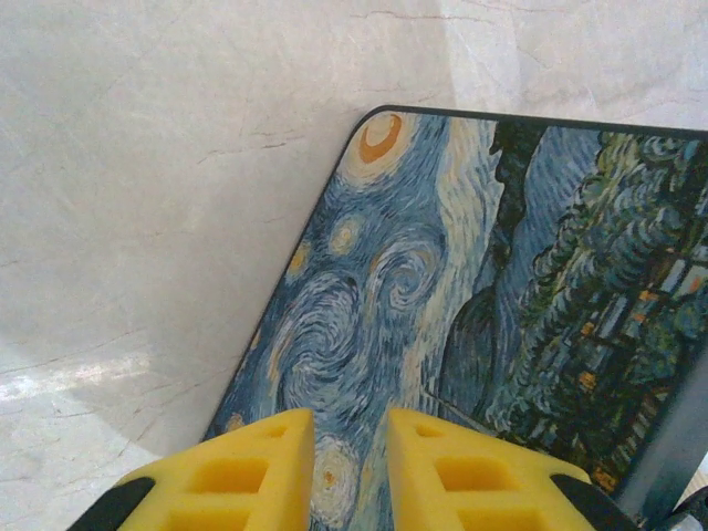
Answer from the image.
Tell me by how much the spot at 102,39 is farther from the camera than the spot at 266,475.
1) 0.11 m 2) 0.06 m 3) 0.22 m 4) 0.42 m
2
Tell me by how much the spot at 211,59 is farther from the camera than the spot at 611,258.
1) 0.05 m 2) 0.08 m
1
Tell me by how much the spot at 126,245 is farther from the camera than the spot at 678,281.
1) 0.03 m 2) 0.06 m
2
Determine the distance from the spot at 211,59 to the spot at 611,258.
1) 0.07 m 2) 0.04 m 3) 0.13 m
3
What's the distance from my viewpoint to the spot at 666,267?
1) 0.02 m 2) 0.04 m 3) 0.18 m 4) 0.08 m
4
